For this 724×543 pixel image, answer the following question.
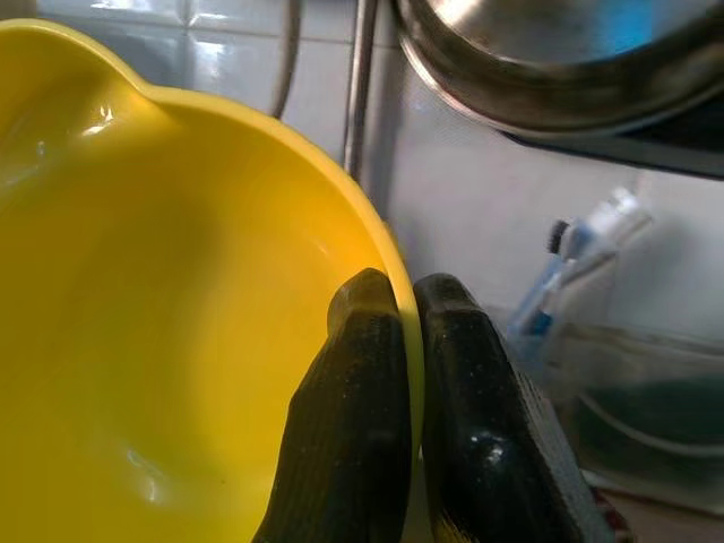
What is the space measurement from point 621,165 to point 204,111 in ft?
1.198

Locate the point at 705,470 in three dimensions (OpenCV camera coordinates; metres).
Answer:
(0.213, 0.128, 0.282)

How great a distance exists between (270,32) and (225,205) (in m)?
0.331

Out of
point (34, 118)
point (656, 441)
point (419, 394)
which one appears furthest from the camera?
point (656, 441)

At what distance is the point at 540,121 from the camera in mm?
328

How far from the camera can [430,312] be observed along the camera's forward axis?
0.249 feet

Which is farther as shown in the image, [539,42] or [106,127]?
[539,42]

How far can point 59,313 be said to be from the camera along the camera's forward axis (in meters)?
0.135

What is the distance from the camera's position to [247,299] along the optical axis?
0.132m

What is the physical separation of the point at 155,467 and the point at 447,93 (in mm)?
321

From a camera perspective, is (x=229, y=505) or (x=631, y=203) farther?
(x=631, y=203)

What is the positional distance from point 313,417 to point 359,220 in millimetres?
37

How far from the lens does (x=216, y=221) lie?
128mm

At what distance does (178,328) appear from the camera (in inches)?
5.38

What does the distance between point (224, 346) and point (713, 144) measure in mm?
356

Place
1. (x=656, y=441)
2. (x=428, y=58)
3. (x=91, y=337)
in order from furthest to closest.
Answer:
(x=428, y=58) > (x=656, y=441) > (x=91, y=337)

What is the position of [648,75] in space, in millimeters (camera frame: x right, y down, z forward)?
(179, -118, 284)

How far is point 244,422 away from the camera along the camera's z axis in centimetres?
13.3

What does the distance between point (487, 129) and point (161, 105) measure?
0.322 meters

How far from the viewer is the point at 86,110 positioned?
0.385 feet

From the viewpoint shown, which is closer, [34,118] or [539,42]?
[34,118]

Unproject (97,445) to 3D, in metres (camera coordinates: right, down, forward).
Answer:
(-0.080, 0.055, 0.137)

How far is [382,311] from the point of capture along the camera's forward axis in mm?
74
